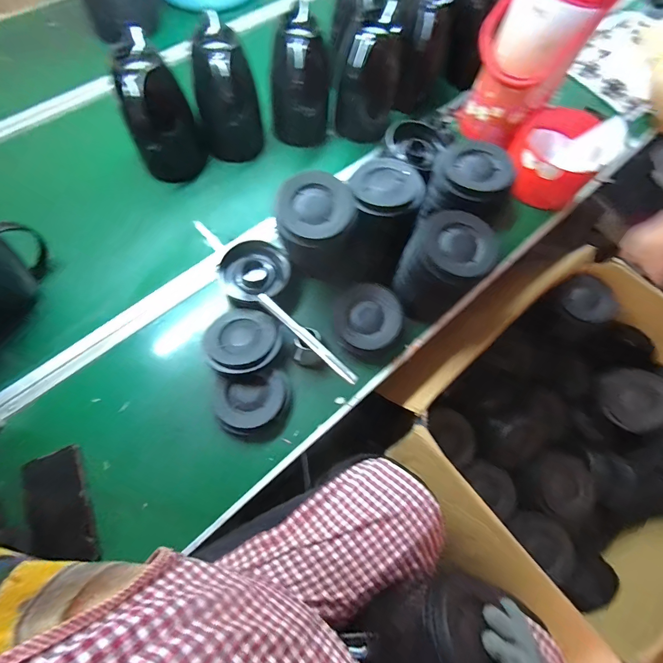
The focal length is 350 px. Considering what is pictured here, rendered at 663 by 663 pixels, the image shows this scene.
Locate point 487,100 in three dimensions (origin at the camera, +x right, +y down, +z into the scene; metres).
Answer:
(0.320, -0.475, 0.717)

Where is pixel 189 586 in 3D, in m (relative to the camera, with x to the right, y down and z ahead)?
(-0.115, 0.205, 0.282)

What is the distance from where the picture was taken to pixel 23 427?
0.522 meters

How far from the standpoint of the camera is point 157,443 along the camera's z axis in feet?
1.742

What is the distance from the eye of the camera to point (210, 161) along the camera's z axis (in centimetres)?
73.2

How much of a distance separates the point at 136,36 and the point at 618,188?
1234 mm

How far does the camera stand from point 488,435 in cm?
66.3

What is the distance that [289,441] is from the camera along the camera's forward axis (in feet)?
1.785

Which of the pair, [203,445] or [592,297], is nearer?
[203,445]

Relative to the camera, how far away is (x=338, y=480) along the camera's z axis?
46.7cm

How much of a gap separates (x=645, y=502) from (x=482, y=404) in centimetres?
36.6

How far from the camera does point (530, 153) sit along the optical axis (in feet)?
2.221

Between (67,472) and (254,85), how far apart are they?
0.742 meters

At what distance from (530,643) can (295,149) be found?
862 mm

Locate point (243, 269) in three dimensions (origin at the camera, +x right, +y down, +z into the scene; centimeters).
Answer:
(-15.5, -11.0, 61.7)

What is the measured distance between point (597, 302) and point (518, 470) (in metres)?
0.403

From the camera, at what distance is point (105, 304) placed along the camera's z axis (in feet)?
2.045

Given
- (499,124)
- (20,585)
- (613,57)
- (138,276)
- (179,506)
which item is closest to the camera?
(20,585)

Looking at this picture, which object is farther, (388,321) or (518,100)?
(518,100)

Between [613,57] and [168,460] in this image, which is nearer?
[168,460]

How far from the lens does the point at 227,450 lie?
1.732 feet

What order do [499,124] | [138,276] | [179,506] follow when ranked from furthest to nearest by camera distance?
[499,124] → [138,276] → [179,506]

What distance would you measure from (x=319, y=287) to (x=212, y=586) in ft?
1.412
